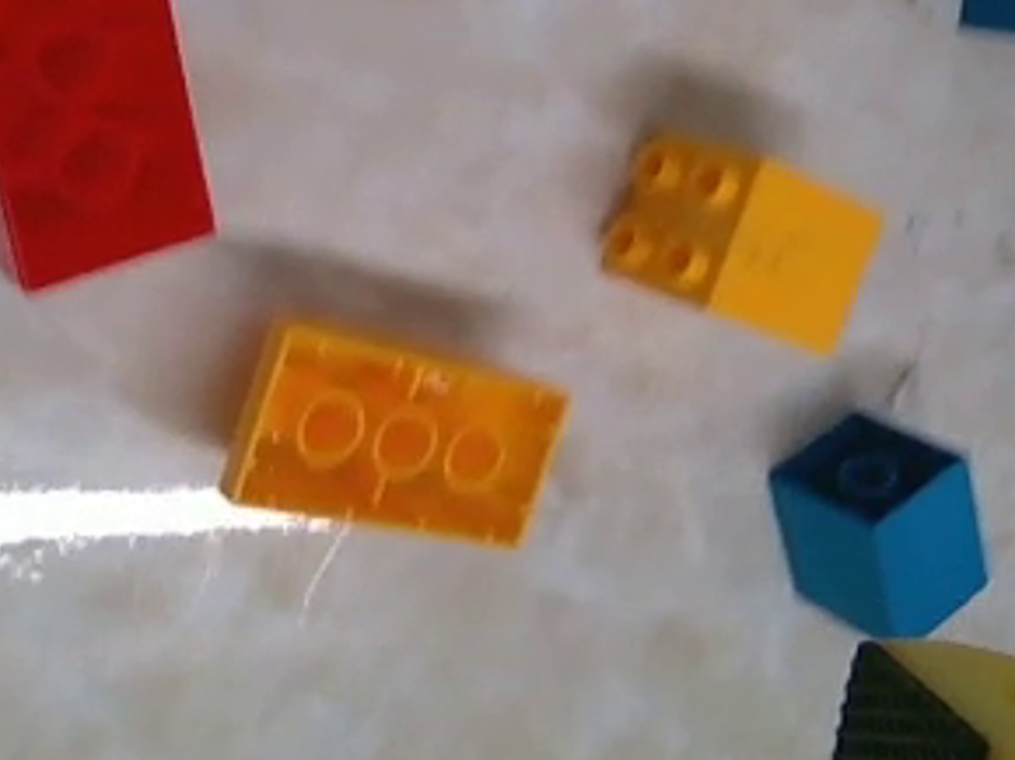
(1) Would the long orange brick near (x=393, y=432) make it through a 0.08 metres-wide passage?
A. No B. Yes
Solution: B. Yes
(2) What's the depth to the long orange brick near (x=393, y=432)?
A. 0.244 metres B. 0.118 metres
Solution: A. 0.244 metres
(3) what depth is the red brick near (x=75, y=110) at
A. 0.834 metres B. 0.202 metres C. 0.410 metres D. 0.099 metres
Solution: B. 0.202 metres
